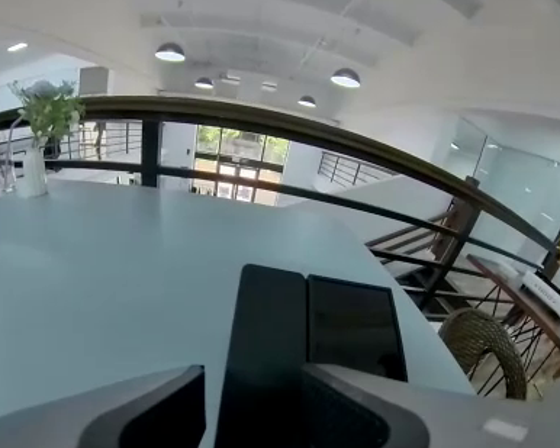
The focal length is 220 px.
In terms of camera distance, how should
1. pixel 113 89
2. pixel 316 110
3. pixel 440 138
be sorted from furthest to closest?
pixel 316 110 > pixel 113 89 > pixel 440 138

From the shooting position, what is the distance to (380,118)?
4.67m

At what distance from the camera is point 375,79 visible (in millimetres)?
4768

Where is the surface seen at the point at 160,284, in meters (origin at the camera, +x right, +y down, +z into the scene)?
(-0.153, 0.076, 0.245)

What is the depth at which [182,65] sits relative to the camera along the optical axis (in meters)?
5.34

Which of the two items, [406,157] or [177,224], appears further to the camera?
[406,157]

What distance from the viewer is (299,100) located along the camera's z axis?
6.08 meters

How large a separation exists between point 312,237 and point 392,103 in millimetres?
5194

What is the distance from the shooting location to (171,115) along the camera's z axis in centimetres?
60.4

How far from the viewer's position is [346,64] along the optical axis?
4854 mm

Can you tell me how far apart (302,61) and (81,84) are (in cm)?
511.7

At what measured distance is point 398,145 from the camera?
13.638 ft

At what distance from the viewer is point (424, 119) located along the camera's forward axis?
11.659ft

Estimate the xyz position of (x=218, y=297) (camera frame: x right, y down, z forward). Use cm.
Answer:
(-7.7, 9.2, 25.4)

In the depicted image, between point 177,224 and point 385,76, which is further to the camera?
point 385,76

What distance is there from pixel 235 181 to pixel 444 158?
409.4 centimetres

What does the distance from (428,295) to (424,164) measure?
0.70 meters

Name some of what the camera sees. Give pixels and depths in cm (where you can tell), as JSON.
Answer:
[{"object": "railing", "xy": [372, 148], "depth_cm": 72.4}, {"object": "handset", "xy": [270, 396]}]
